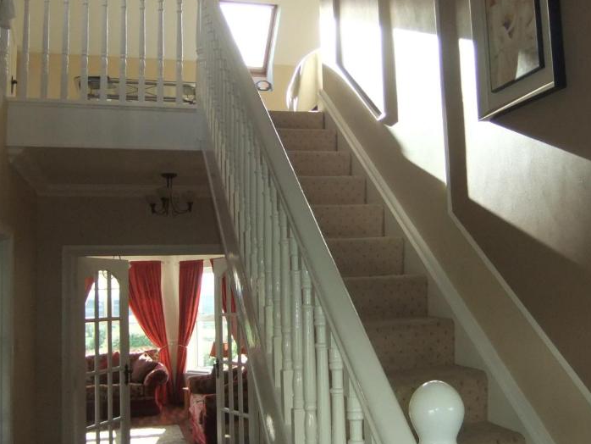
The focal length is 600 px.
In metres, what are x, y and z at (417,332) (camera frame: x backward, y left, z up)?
(-2.34, -0.48, -0.44)

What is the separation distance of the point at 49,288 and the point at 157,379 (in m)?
4.78

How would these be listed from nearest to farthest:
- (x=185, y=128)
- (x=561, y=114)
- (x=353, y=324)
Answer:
(x=353, y=324) → (x=561, y=114) → (x=185, y=128)

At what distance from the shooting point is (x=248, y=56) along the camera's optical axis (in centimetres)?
734

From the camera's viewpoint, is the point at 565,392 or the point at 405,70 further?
the point at 405,70

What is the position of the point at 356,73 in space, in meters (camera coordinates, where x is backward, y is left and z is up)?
(-3.67, -0.37, 0.90)

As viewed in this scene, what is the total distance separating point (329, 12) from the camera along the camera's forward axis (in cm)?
407

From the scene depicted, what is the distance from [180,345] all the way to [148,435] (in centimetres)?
261

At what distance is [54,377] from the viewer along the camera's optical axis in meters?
4.67

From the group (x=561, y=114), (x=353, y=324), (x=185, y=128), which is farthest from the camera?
(x=185, y=128)

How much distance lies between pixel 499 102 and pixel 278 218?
94cm

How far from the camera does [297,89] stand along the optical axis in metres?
4.81

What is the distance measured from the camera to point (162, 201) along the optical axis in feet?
15.9

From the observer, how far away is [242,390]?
17.4 ft

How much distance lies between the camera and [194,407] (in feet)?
24.7

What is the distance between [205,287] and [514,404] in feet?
28.9

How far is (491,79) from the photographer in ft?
7.13

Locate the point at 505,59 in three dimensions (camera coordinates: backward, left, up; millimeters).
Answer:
(-2091, -731, 565)

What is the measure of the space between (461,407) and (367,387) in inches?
10.1

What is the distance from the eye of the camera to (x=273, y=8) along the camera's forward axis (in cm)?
698

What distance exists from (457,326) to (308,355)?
1.14 m

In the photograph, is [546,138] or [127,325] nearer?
[546,138]

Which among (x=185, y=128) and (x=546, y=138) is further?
(x=185, y=128)
